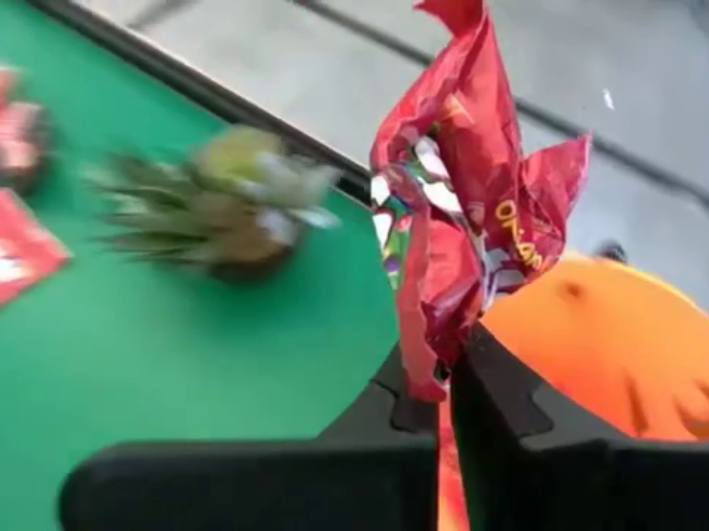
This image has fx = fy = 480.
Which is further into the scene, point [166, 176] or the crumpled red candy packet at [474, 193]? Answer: point [166, 176]
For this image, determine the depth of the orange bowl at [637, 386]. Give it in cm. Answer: 28.3 centimeters
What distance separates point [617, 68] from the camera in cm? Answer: 191.3 centimeters
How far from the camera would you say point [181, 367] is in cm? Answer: 34.3 centimeters
